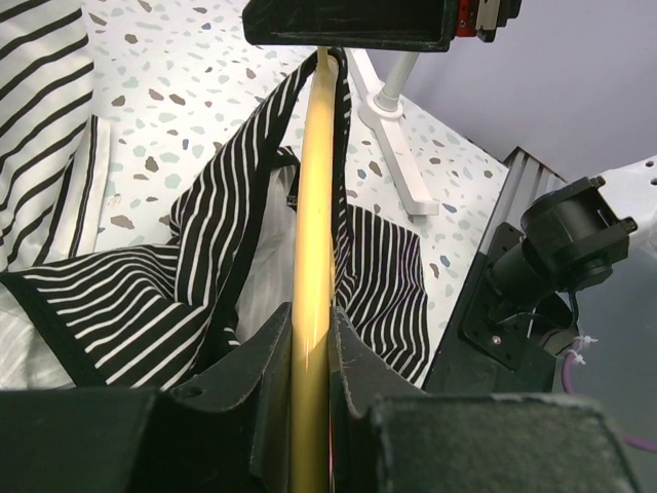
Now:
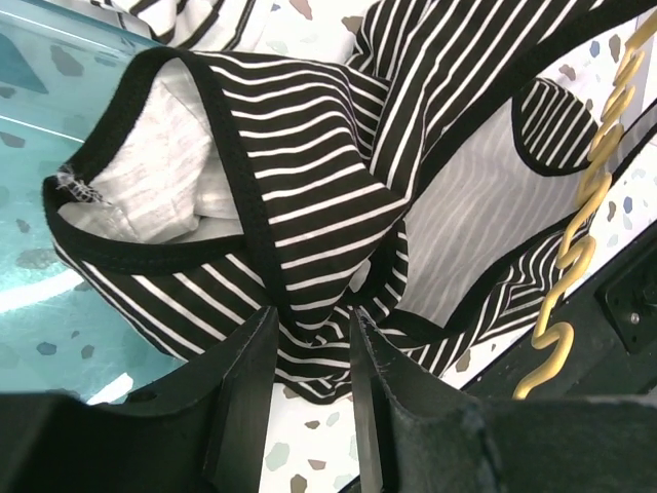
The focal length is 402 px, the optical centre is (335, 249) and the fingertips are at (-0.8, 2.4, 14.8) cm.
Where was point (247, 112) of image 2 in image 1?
[64, 297]
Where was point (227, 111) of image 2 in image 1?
[43, 302]
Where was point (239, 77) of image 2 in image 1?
[54, 277]
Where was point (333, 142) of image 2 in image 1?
[135, 289]
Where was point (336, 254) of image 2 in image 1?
[160, 368]
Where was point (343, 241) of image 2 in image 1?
[163, 355]
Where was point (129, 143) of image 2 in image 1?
out of view
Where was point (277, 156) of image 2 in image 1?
[94, 318]
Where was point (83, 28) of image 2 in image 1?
out of view
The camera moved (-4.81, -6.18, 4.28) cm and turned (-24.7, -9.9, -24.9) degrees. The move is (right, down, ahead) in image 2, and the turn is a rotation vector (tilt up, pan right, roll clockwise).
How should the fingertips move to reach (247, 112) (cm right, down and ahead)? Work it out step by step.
In image 1: (64, 297)
Lens distortion: small
Without the rotation = (64, 297) rotated by (24.7, 9.9, 24.9) degrees = (176, 20)
Parallax in y = 20 - 112 = -92 px
Pixels from centre = 20 - 249 = -229 px
Depth = (focal length * move down - pixels from centre * move ahead) / parallax = (402 * (-6.18) - (-229) * 4.28) / (-92) = (-2484.36 - (-980.12)) / (-92) = -1504.24 / (-92) = 16.4 cm
Right of the camera = (x - centre x) * depth / focal length = (247 - 335) * 16.4 / 402 = -3.6 cm
Down from the camera = (y - centre y) * depth / focal length = (112 - 249) * 16.4 / 402 = -5.6 cm
From the fingertips = (right, down, depth) - fingertips = (-3.6, -5.6, 16.4) - (-0.8, 2.4, 14.8) = (-2.8, -8.0, 1.6) cm
Would the fingertips close on that exact spot? no
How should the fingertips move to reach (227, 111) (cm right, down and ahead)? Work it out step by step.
In image 1: (43, 302)
Lens distortion: small
Without the rotation = (43, 302) rotated by (24.7, 9.9, 24.9) degrees = (156, 17)
Parallax in y = 17 - 111 = -94 px
Pixels from centre = 17 - 249 = -232 px
Depth = (focal length * move down - pixels from centre * move ahead) / parallax = (402 * (-6.18) - (-232) * 4.28) / (-94) = (-2484.36 - (-992.96)) / (-94) = -1491.4 / (-94) = 15.9 cm
Right of the camera = (x - centre x) * depth / focal length = (227 - 335) * 15.9 / 402 = -4.3 cm
Down from the camera = (y - centre y) * depth / focal length = (111 - 249) * 15.9 / 402 = -5.5 cm
From the fingertips = (right, down, depth) - fingertips = (-4.3, -5.5, 15.9) - (-0.8, 2.4, 14.8) = (-3.5, -7.9, 1.1) cm
Would the fingertips close on that exact spot? no
